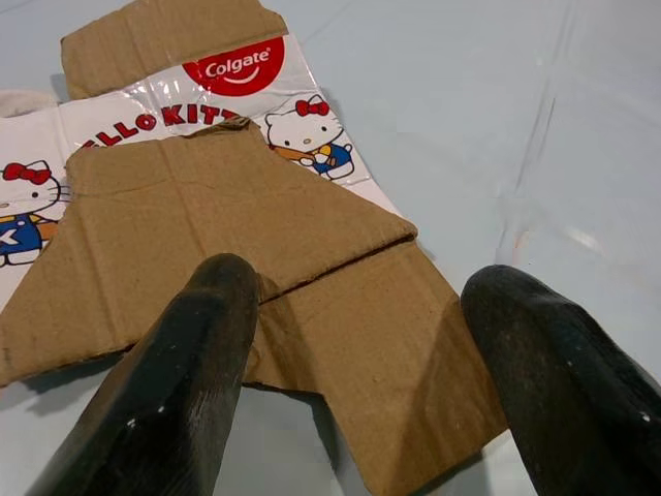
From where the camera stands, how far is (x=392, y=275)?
11.3 centimetres

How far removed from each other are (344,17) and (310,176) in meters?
0.122

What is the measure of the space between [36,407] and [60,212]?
2.19 inches

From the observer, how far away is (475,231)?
0.440ft

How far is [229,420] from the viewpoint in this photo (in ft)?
0.272

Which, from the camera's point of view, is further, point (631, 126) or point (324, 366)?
point (631, 126)

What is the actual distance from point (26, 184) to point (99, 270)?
0.044m

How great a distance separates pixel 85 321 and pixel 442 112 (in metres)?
0.147

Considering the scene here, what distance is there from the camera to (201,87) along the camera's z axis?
0.487 feet

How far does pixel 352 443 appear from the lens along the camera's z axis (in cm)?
8.8

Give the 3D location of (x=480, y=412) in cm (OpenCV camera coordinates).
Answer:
(3.2, 3.6, 9.1)

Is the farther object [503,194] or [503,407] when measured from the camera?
[503,194]

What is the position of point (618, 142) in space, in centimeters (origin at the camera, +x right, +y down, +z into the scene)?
(12.0, -4.4, 17.6)

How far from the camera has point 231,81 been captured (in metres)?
0.150

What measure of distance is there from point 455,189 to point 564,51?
129 mm

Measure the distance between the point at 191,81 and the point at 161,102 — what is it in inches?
0.52

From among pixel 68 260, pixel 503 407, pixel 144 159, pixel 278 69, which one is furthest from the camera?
pixel 278 69

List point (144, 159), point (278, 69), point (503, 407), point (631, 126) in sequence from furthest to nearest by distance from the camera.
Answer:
1. point (631, 126)
2. point (278, 69)
3. point (144, 159)
4. point (503, 407)

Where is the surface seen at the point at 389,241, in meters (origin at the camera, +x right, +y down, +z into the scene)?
(0.016, -0.002, 0.118)

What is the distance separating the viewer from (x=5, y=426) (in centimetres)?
8.7

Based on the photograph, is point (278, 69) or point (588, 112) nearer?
point (278, 69)

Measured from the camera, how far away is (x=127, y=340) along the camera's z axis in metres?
0.095

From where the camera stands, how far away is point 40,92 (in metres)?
0.146
